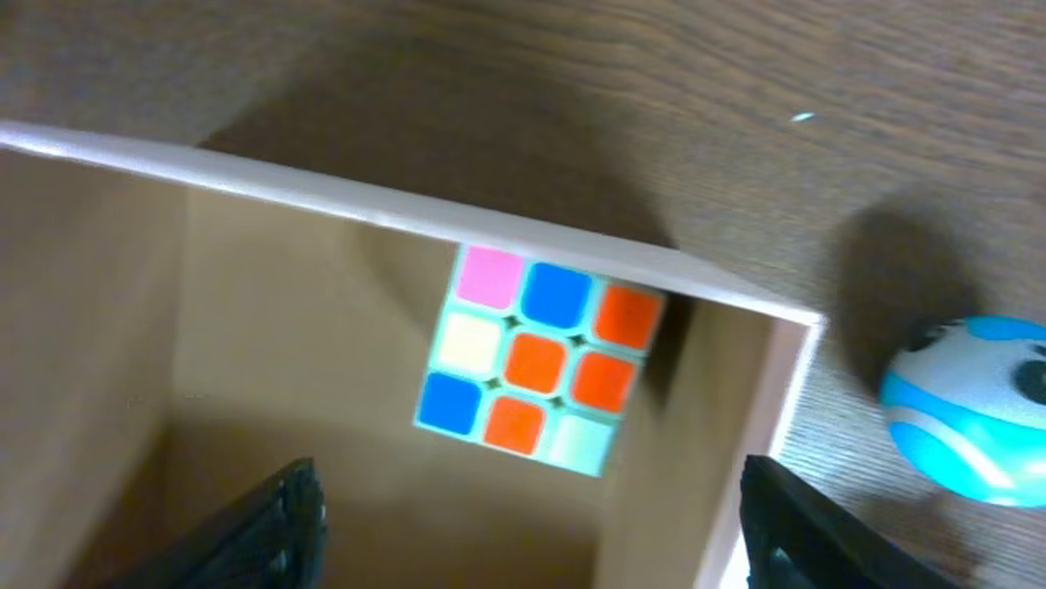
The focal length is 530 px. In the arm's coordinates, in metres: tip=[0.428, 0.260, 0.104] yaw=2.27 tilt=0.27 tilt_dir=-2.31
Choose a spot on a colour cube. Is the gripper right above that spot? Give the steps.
Colour cube: at (546, 328)
Where the gripper would land: (526, 387)
Gap right in the image ≈ 0.006 m
Gap up in the image ≈ 0.018 m
Image right, in the arm's axes = (cos(yaw), sin(yaw)) = (cos(2.27), sin(2.27)) = (-0.644, 0.765)
Image up, in the arm's axes = (-sin(yaw), cos(yaw)) = (-0.765, -0.644)
Move = gap right × image right + gap up × image up = 0.006 × (-0.644, 0.765) + 0.018 × (-0.765, -0.644) = (-0.018, -0.007) m
Target = tip + move = (0.428, 0.260) + (-0.018, -0.007) = (0.410, 0.253) m
Length of the move = √((-0.018)² + (-0.007)²) = 0.019 m
Lined up (within 0.02 m)? 0.019 < 0.02, so yes
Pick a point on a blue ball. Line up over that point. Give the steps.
Blue ball: at (965, 383)
Where the gripper would land: (526, 387)
Gap right in the image ≈ 0.129 m
Gap up in the image ≈ -0.002 m
Image right, in the arm's axes = (cos(yaw), sin(yaw)) = (cos(2.27), sin(2.27)) = (-0.644, 0.765)
Image up, in the arm's axes = (-sin(yaw), cos(yaw)) = (-0.765, -0.644)
Move = gap right × image right + gap up × image up = 0.129 × (-0.644, 0.765) + (-0.002) × (-0.765, -0.644) = (-0.082, 0.100) m
Target = tip + move = (0.428, 0.260) + (-0.082, 0.100) = (0.346, 0.360) m
Length of the move = √((-0.082)² + 0.100²) = 0.129 m
Lined up before the move (within 0.02 m)? 0.129 ≥ 0.02, so no
